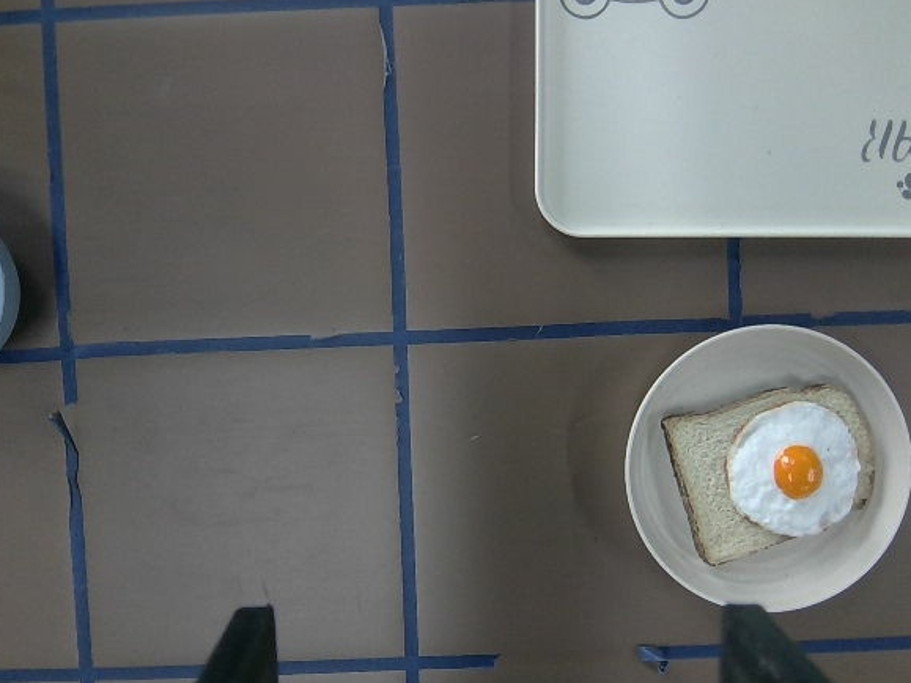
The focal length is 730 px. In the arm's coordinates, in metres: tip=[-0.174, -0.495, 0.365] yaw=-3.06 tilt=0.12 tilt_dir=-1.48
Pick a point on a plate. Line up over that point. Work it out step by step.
Plate: at (796, 573)
Where the gripper would land: (458, 446)
Gap right in the picture ≈ 0.237 m
Gap up in the picture ≈ -0.094 m
Picture right, in the arm's axes = (cos(yaw), sin(yaw)) = (cos(-3.06), sin(-3.06)) = (-0.997, -0.082)
Picture up, in the arm's axes = (-sin(yaw), cos(yaw)) = (0.082, -0.997)
Move = gap right × picture right + gap up × picture up = 0.237 × (-0.997, -0.082) + (-0.094) × (0.082, -0.997) = (-0.244, 0.074) m
Goal = tip + move = (-0.174, -0.495) + (-0.244, 0.074) = (-0.418, -0.421) m
Length of the move = √((-0.244)² + 0.074²) = 0.255 m
Lined up before the move (within 0.02 m)? 0.255 ≥ 0.02, so no
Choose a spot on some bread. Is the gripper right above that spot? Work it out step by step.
Bread: at (699, 438)
Where the gripper would land: (458, 446)
Gap right in the picture ≈ 0.167 m
Gap up in the picture ≈ 0.004 m
Picture right, in the arm's axes = (cos(yaw), sin(yaw)) = (cos(-3.06), sin(-3.06)) = (-0.997, -0.082)
Picture up, in the arm's axes = (-sin(yaw), cos(yaw)) = (0.082, -0.997)
Move = gap right × picture right + gap up × picture up = 0.167 × (-0.997, -0.082) + 0.004 × (0.082, -0.997) = (-0.166, -0.018) m
Goal = tip + move = (-0.174, -0.495) + (-0.166, -0.018) = (-0.340, -0.513) m
Length of the move = √((-0.166)² + (-0.018)²) = 0.167 m
Lined up (within 0.02 m)? 0.167 ≥ 0.02, so no
